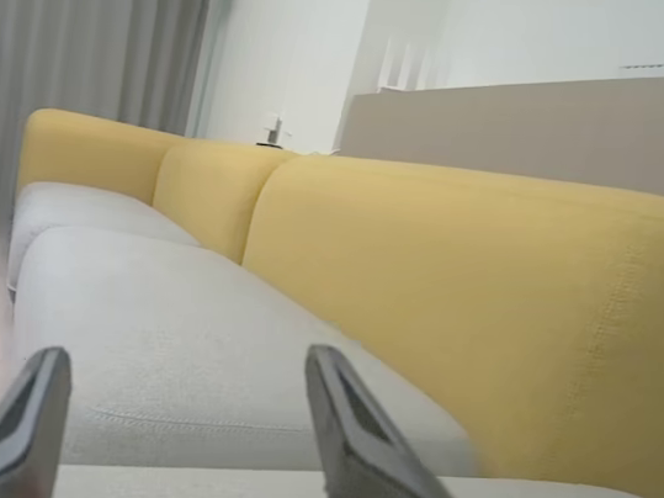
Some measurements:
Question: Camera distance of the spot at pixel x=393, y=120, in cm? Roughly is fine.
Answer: 182 centimetres

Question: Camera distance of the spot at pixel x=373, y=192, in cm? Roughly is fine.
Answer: 126 centimetres

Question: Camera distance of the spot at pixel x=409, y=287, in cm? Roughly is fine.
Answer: 108 centimetres

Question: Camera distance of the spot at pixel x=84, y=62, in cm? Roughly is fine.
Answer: 329 centimetres

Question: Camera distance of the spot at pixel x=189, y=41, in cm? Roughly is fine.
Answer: 356 centimetres

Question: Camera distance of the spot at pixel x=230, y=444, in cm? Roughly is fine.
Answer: 63 centimetres

